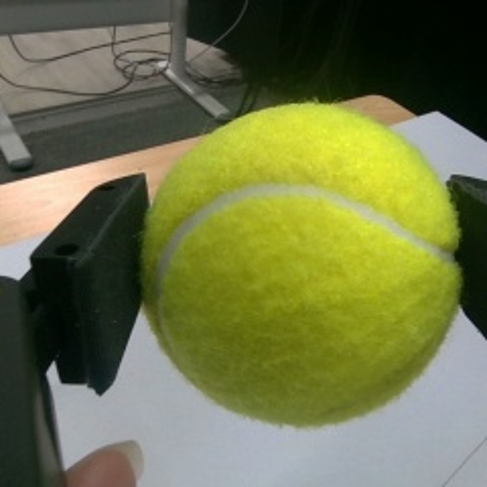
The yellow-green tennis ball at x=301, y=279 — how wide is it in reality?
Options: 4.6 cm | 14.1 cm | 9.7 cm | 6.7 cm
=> 6.7 cm
